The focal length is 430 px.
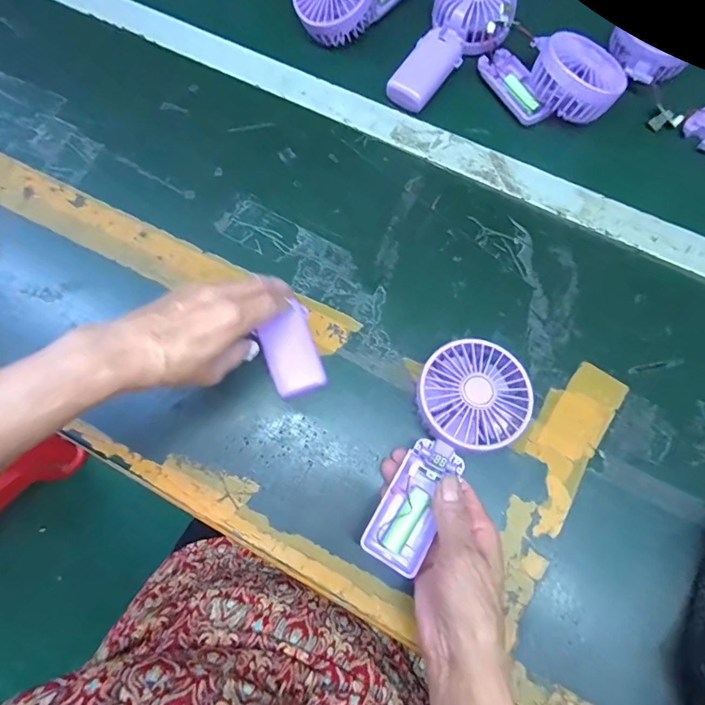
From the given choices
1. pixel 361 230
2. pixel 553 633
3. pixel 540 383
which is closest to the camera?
pixel 553 633

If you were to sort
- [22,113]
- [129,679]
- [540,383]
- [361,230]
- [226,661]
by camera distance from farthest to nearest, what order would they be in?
[22,113], [361,230], [540,383], [226,661], [129,679]

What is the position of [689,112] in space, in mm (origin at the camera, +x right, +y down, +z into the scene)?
(353, -251, 453)

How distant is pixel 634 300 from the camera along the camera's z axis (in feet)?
1.332

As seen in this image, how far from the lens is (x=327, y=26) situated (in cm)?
47.0

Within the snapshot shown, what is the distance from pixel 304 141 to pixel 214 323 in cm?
25.8

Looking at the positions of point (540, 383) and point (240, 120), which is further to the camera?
point (240, 120)

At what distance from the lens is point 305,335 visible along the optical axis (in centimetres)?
38.3

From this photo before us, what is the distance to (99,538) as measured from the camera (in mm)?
1073

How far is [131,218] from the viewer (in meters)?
0.434

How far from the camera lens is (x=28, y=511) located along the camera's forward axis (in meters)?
1.092

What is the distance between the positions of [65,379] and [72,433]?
0.440ft

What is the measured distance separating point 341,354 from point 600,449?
23.5 centimetres

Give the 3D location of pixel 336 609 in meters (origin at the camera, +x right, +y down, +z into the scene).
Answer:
(-0.014, 0.221, 0.371)

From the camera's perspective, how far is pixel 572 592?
33.0 cm

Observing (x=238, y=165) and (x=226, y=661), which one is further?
(x=238, y=165)

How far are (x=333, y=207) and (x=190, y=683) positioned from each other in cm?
38.9

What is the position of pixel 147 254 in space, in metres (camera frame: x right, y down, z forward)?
(-0.197, -0.094, 0.417)

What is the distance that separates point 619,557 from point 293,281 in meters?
0.355

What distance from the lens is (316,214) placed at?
433 mm

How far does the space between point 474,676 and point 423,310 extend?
0.886 ft

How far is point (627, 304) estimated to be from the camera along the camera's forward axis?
40.6cm

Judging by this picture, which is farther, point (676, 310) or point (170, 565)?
point (170, 565)
